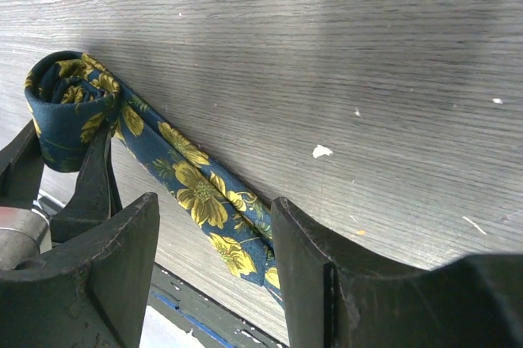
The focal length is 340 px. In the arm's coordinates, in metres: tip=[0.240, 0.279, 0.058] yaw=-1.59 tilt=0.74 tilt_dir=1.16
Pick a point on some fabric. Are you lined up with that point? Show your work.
Fabric: pixel (65, 108)
Spot straight below the gripper: (273, 156)
Offset right in the image ≈ -0.107 m
Offset up in the image ≈ 0.014 m
Image right, in the arm's axes = (cos(yaw), sin(yaw)) = (cos(-1.59), sin(-1.59)) = (-0.019, -1.000)
Image up, in the arm's axes = (-sin(yaw), cos(yaw)) = (1.000, -0.019)
Move = offset right × image right + offset up × image up = -0.107 × (-0.019, -1.000) + 0.014 × (1.000, -0.019) = (0.016, 0.107) m
Target = tip + move = (0.240, 0.279) + (0.016, 0.107) = (0.256, 0.386) m
Distance to move = √(0.016² + 0.107²) = 0.108 m
Lined up (within 0.02 m)? 0.108 ≥ 0.02, so no
